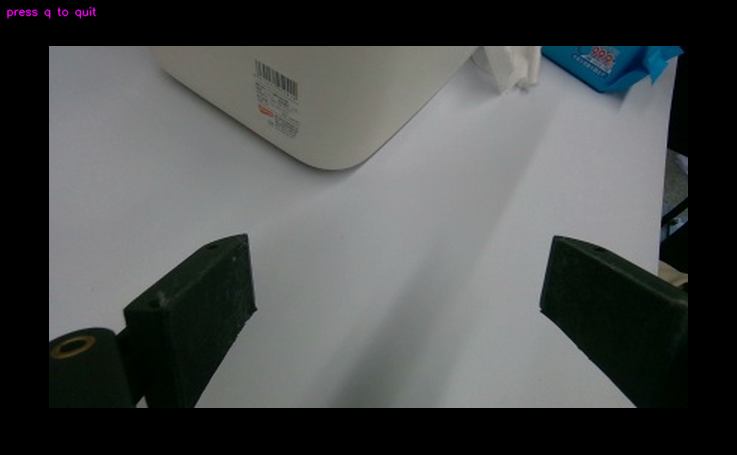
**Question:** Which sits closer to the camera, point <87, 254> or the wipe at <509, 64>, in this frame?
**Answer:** point <87, 254>

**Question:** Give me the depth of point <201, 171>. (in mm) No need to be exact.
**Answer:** 188

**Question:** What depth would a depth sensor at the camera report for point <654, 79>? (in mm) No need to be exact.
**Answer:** 308

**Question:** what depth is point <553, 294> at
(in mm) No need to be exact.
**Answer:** 98

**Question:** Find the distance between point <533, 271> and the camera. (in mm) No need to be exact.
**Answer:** 198

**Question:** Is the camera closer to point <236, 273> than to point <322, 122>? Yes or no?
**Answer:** Yes

